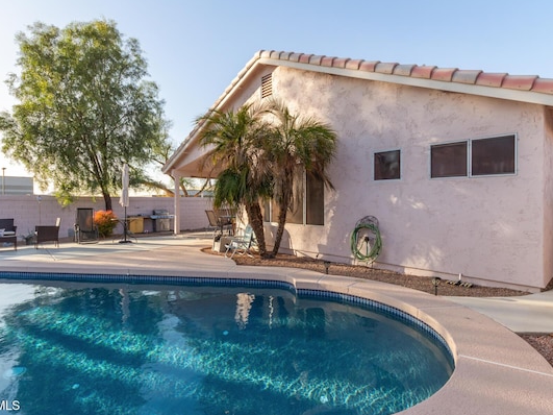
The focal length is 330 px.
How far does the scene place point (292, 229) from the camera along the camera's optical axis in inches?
402

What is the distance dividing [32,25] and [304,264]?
17.3 m

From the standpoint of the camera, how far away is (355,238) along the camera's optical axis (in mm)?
8167

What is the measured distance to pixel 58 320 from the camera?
19.0ft

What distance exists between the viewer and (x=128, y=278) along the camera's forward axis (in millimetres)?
8144

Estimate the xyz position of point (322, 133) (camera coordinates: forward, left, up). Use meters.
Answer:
(8.14, -1.15, 1.83)

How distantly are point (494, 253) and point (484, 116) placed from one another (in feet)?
8.47

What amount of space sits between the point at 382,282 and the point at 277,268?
8.49ft

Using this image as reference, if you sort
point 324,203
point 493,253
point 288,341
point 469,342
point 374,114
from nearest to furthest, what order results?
1. point 469,342
2. point 288,341
3. point 493,253
4. point 374,114
5. point 324,203

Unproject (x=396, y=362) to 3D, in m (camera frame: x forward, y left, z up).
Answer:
(4.31, -1.57, -2.03)

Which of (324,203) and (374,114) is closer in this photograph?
(374,114)

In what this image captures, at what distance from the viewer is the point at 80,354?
15.2 feet

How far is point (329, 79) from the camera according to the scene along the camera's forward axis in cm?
886

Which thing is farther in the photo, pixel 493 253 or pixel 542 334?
pixel 493 253

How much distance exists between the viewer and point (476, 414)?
251 centimetres

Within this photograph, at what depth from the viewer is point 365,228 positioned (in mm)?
8115

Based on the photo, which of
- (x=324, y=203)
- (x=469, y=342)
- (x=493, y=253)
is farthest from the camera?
(x=324, y=203)

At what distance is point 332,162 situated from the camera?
885cm

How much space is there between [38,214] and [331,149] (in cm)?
1449

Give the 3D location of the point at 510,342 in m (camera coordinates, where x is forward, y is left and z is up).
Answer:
(3.74, -2.68, -1.54)

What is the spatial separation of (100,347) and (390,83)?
764 centimetres

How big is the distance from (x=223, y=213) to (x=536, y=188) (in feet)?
34.5

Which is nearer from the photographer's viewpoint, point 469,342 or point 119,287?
point 469,342
